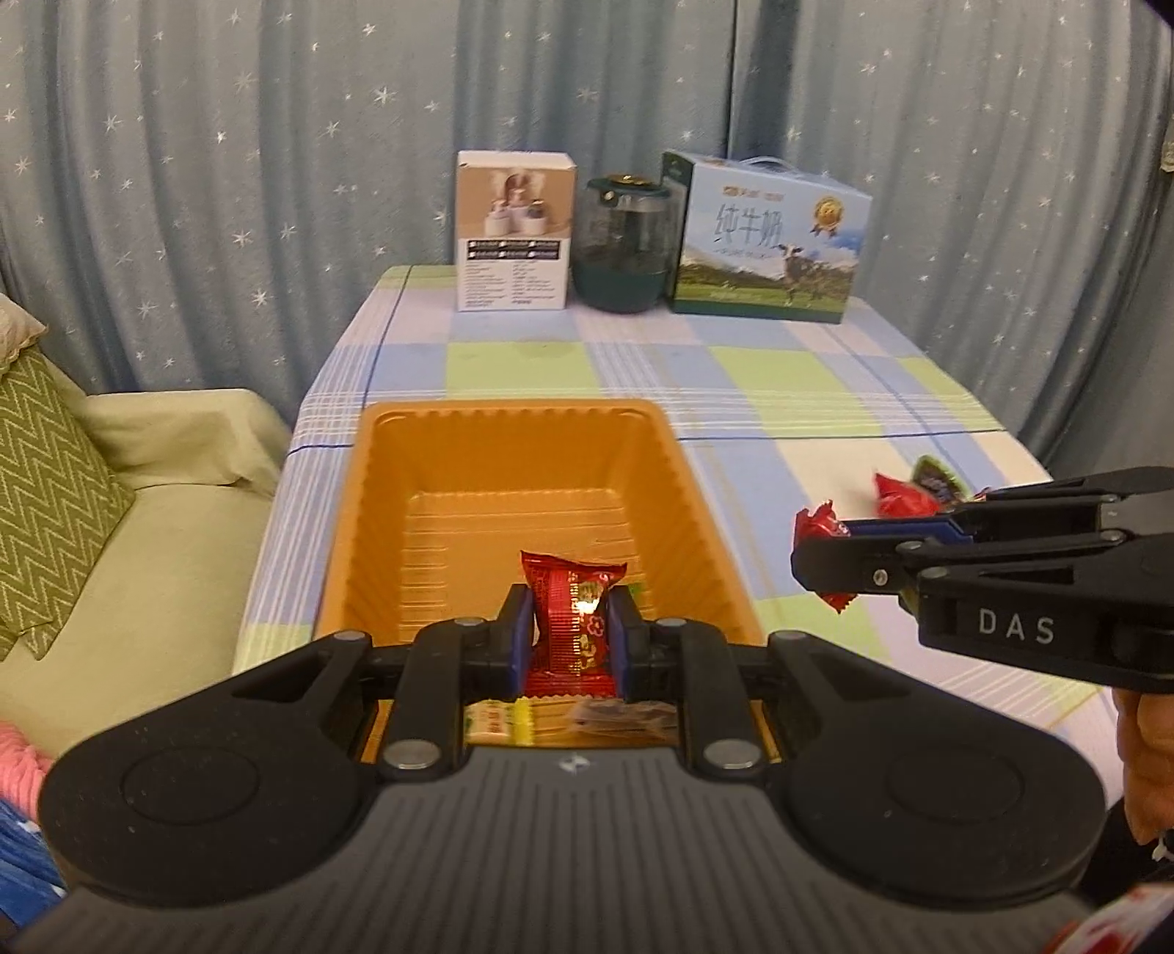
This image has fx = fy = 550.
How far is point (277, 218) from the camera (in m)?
0.721
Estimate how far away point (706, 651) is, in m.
0.091
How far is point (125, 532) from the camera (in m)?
0.706
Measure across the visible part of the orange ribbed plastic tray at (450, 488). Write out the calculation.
True size: about 21.2 cm
Edges: (338, 522), (713, 521)
Size in pixels = sqrt((713 - 338)^2 + (522 - 521)^2) = 375 px
